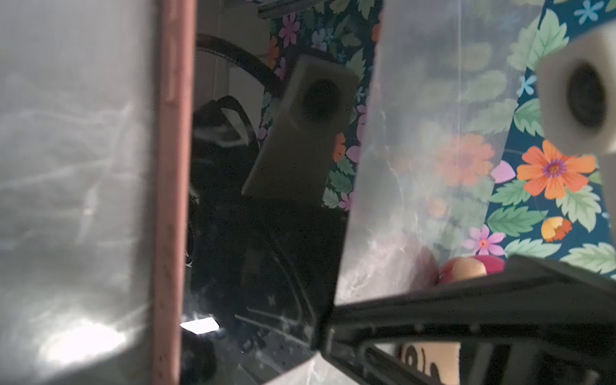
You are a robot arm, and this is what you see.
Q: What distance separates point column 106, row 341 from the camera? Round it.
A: About 7 centimetres from the camera.
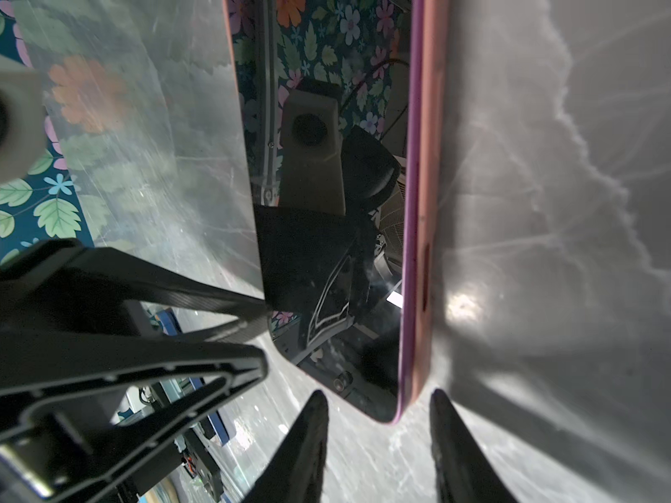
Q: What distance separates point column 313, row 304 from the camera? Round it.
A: About 11 centimetres from the camera.
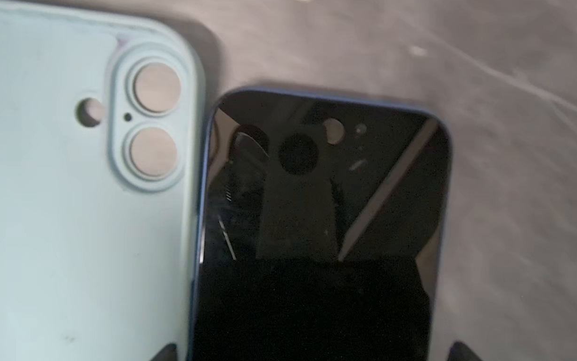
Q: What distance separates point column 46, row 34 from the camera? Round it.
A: About 9 centimetres from the camera.
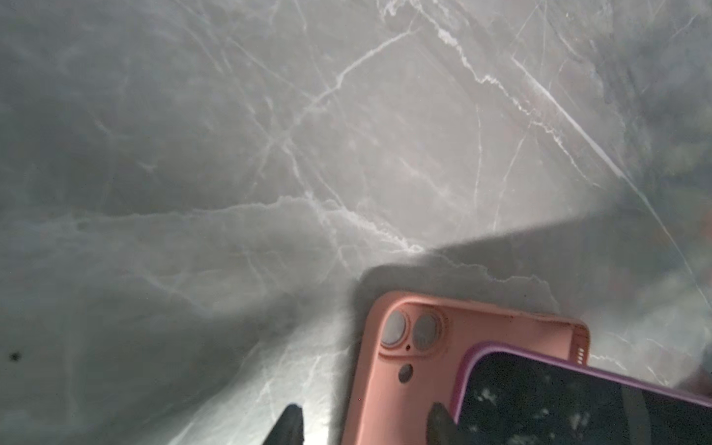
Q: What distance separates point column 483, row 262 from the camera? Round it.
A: About 16 centimetres from the camera.
